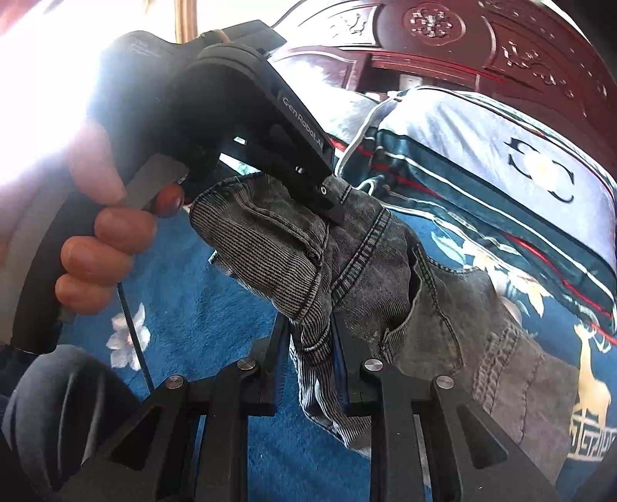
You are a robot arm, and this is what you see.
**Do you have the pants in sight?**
yes

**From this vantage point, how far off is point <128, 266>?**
Depth: 7.1 centimetres.

